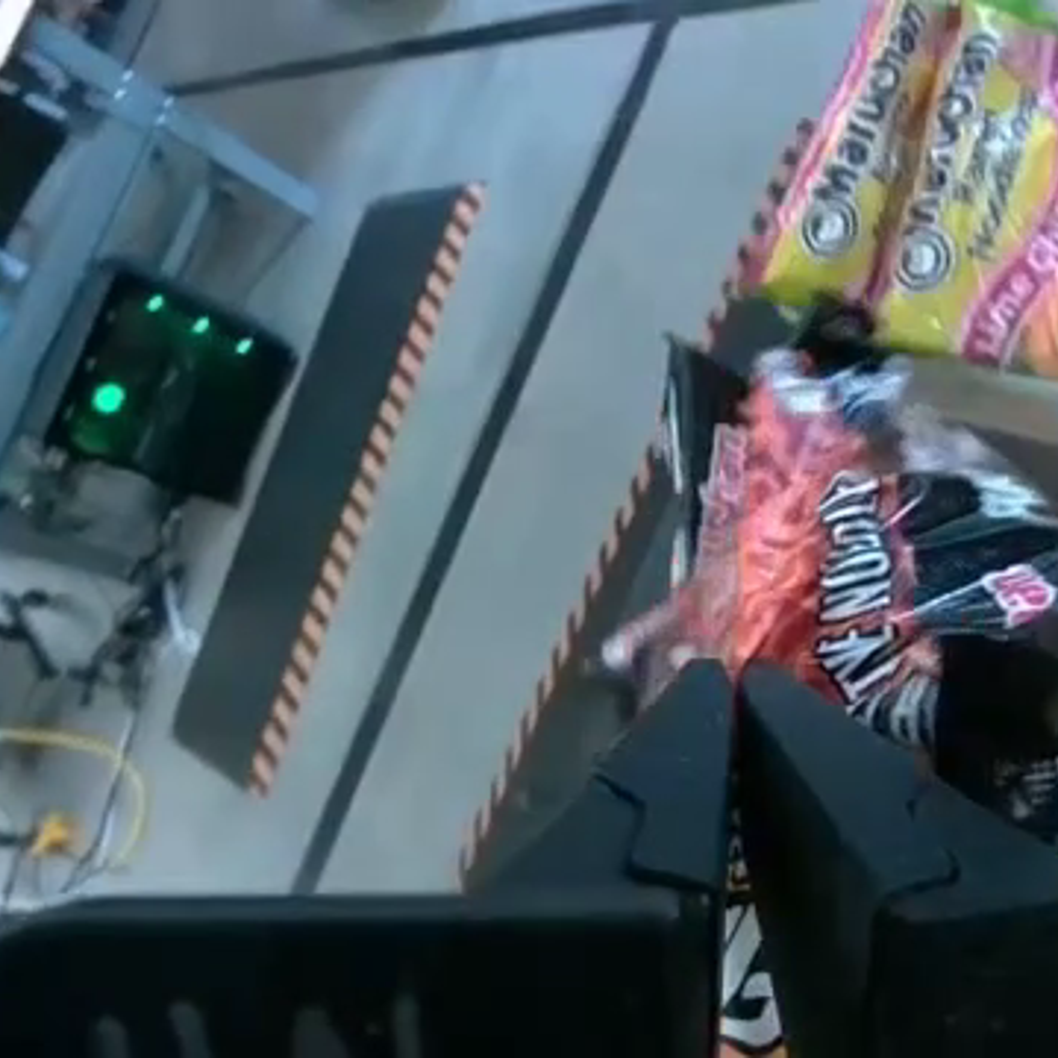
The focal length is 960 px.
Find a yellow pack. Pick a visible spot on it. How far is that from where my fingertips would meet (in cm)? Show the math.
Where the fingertips would meet: pixel (728, 704), depth ≈ 11.0 cm
Yellow pack: pixel (818, 251), depth ≈ 33.8 cm
Forward = object depth - fingertip depth = 33.8 - 11.0 = 22.8 cm
Right of the fingertips ≈ 5.3 cm
Down from the fingertips ≈ -12.1 cm
Straight-line distance = √(forward² + right² + down²) = √(22.8² + 5.3² + (-12.1)²) = 26.4 cm
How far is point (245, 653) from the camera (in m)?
2.237
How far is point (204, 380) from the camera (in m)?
2.299
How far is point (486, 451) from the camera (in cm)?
190.3
